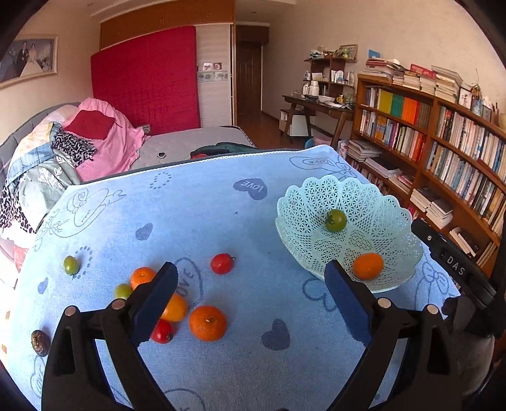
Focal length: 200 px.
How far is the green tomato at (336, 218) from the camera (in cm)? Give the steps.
Real size: about 3.5 cm
Endpoints: (333, 232), (339, 209)
Apparent size = sqrt((339 - 333)^2 + (232 - 209)^2) = 24 px
Distance = focal length * real size / apparent size = 200 * 3.5 / 24 = 29.2 cm
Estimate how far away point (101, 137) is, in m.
1.151
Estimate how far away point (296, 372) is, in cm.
14.1
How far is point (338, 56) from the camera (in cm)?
150.5
